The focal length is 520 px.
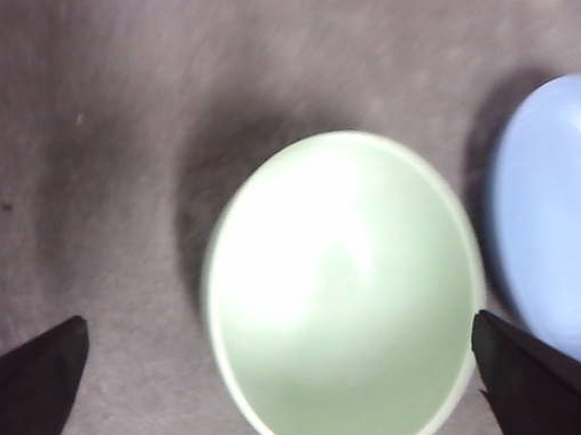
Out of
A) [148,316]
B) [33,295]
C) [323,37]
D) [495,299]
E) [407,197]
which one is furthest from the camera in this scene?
[495,299]

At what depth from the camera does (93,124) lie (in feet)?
0.75

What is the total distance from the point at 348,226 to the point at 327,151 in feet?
0.17

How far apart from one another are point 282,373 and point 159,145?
0.12m

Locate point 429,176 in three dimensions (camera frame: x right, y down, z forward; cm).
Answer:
(6.6, -1.9, 24.8)

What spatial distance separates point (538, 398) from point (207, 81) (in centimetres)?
20.9

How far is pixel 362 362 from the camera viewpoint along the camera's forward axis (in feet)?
0.84

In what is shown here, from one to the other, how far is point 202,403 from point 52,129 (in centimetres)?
13.8

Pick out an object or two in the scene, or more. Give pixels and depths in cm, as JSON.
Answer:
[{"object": "plate", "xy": [567, 220], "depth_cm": 36.2}, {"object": "bowl", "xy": [343, 293], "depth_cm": 27.2}]

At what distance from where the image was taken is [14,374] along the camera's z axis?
0.307 feet

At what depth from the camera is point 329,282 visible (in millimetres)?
271

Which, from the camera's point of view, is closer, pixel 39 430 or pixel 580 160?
pixel 39 430

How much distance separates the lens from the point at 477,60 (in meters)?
0.35

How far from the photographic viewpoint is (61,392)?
11.0 centimetres

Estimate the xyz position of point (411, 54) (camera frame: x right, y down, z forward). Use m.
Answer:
(0.076, -0.102, 0.323)

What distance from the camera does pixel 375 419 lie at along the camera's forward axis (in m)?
0.23

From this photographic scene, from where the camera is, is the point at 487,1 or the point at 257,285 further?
the point at 487,1

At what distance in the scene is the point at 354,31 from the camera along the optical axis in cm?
30.4
